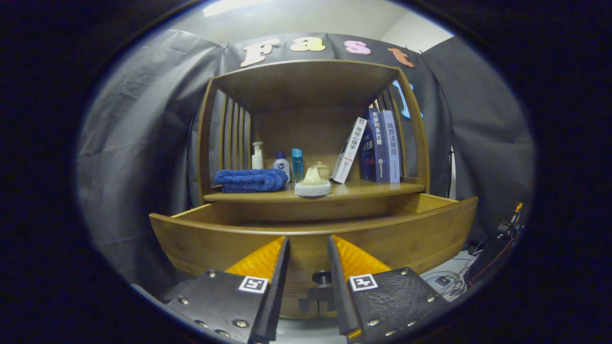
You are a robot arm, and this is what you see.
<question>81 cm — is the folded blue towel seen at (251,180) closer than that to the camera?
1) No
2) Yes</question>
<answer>2</answer>
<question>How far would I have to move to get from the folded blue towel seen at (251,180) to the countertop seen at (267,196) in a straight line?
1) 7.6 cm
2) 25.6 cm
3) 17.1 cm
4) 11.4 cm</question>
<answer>1</answer>
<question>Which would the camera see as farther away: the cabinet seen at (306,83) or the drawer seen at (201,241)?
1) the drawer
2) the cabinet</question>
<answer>2</answer>
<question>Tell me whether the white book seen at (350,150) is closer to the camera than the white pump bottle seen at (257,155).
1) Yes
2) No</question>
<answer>1</answer>
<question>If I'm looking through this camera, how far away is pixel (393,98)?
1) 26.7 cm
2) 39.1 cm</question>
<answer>2</answer>
